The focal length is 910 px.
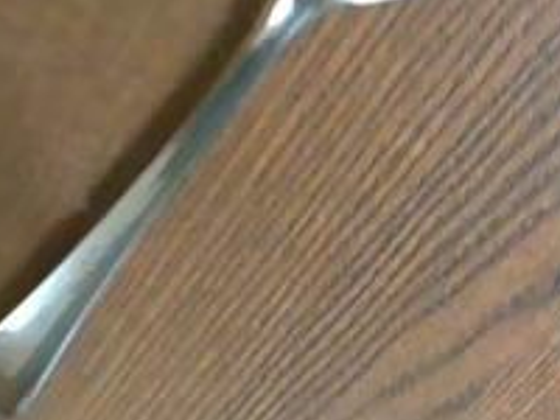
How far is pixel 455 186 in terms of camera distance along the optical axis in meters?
0.194

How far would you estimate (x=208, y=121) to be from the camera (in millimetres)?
193

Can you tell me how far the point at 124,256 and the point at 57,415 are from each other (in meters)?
0.046

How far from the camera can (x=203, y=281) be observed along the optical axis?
20.4 cm

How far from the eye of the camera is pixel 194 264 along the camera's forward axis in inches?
7.99

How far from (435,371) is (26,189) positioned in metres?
0.098

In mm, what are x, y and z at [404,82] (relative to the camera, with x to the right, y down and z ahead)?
(24, -26, 189)

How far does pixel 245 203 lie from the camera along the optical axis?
198mm

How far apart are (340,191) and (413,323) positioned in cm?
3.3

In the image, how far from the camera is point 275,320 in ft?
0.673

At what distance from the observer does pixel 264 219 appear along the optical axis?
199mm

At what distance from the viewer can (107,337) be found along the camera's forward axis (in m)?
0.210

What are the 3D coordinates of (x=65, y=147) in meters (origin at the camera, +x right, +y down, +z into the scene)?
(-0.048, -0.014, 0.197)

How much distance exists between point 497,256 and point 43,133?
0.099 meters

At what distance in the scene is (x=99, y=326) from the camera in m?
0.209

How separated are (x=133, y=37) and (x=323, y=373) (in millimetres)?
85

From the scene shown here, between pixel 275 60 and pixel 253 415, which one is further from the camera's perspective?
pixel 253 415

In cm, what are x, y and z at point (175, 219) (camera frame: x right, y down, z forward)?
(-2.4, 0.2, 20.0)

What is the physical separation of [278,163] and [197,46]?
0.030 metres
